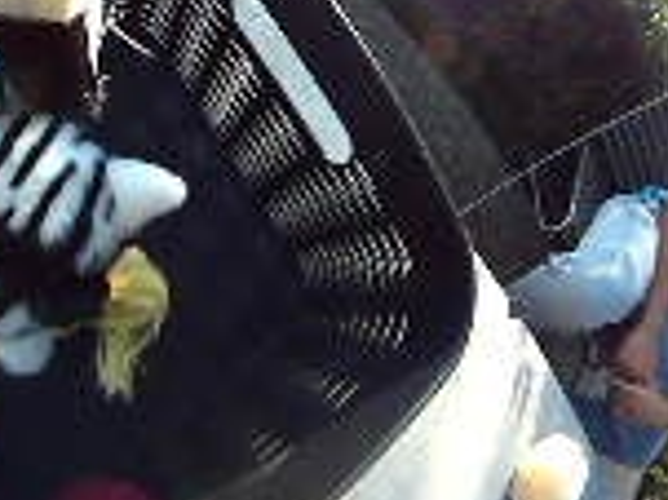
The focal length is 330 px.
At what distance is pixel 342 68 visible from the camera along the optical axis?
0.132 metres

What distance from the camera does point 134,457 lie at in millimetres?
171

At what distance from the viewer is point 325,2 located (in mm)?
118

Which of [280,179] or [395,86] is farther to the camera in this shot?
[395,86]

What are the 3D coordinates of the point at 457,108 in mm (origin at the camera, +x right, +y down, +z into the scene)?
(478, -537, 1170)

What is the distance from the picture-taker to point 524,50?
1.041 m

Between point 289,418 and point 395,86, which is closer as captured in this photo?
point 289,418

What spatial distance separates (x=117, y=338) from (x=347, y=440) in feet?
0.453

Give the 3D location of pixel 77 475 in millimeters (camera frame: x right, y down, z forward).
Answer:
(-166, 149, 151)

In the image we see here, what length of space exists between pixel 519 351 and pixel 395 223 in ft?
1.170

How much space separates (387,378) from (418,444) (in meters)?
0.217

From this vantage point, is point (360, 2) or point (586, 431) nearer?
point (586, 431)

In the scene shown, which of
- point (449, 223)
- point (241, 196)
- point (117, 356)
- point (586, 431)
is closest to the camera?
point (449, 223)

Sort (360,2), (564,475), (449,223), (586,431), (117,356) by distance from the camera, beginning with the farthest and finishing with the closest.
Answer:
1. (360,2)
2. (586,431)
3. (564,475)
4. (117,356)
5. (449,223)

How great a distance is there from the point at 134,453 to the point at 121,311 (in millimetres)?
99

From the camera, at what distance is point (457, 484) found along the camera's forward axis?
1.065ft

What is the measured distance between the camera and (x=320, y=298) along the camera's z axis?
0.228 metres

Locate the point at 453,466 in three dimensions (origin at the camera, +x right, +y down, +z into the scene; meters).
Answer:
(0.137, 0.243, 0.322)

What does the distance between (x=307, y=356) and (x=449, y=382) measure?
0.206 meters

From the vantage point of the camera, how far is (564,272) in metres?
0.521

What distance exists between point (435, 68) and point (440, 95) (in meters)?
0.126

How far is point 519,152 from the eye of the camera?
134.2cm

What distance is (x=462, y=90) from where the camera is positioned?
1291 mm
